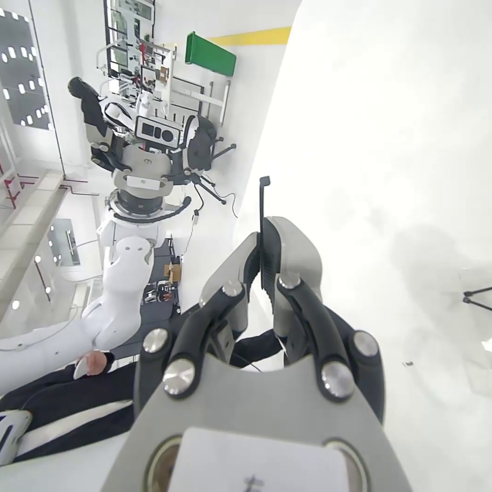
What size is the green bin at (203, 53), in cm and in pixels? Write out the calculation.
Actual size ≈ 48.0 cm
Edges: (186, 46), (235, 61)
Apparent size = √((235 − 186)² + (61 − 46)²) = 51 px
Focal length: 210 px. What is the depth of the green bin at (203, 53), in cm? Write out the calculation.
Distance = focal length × actual size ÷ apparent size = 210 × 48.0 ÷ 51 = 197.6 cm
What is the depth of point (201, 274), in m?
3.230
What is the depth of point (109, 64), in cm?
439.3
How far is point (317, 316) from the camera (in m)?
0.073
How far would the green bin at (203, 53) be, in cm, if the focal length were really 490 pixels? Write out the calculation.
Distance = focal length × actual size ÷ apparent size = 490 × 48.0 ÷ 51 = 461.2 cm
